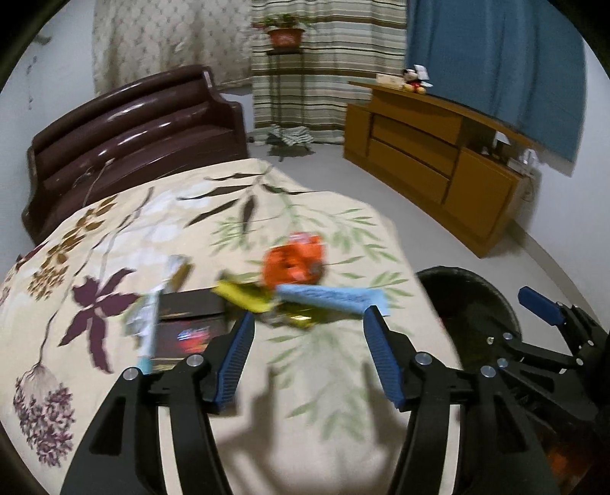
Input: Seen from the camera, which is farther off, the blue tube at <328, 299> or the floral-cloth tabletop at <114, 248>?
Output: My answer is the floral-cloth tabletop.
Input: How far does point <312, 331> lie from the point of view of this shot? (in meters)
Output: Close to 0.166 meters.
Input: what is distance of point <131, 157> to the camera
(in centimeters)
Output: It's roughly 125.0 centimeters from the lens.
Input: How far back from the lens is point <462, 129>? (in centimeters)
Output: Close to 82.5 centimeters.
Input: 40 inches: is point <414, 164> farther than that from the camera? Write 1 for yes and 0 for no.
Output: 1
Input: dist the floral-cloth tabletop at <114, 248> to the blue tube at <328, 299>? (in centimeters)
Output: ~27.4 centimeters
